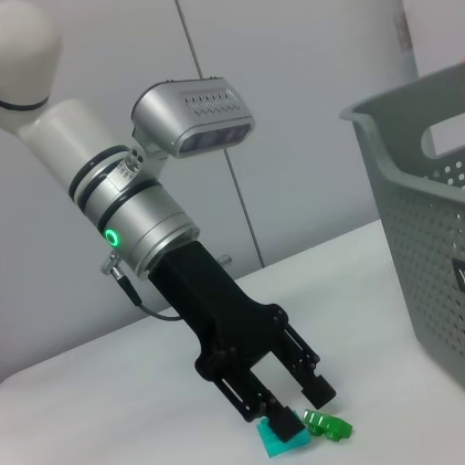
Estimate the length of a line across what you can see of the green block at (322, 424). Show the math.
Actual span ≈ 3.5 cm
Edge pixels: (302, 418), (350, 434)
Span in pixels = √((350 − 302)² + (434 − 418)²) = 51 px
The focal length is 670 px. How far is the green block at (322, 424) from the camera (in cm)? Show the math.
Distance = focal length × actual span ÷ span in pixels = 670 × 3.5 ÷ 51 = 46.0 cm
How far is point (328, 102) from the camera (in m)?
0.84
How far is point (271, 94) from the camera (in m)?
0.83
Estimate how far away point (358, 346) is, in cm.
57.8
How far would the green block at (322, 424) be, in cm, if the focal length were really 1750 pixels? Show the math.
Distance = focal length × actual span ÷ span in pixels = 1750 × 3.5 ÷ 51 = 120.1 cm
